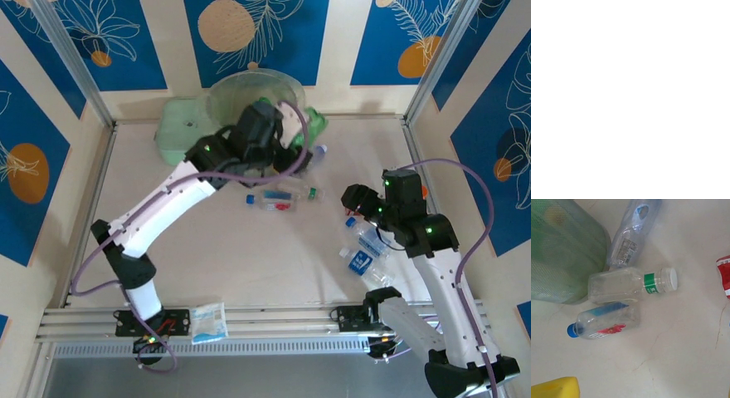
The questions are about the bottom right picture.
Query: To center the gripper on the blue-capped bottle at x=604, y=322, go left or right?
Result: Left.
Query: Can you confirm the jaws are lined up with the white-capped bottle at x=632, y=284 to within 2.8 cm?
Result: No.
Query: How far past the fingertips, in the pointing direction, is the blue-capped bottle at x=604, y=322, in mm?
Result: 245 mm.
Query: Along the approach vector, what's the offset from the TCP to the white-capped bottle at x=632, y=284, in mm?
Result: 260 mm.
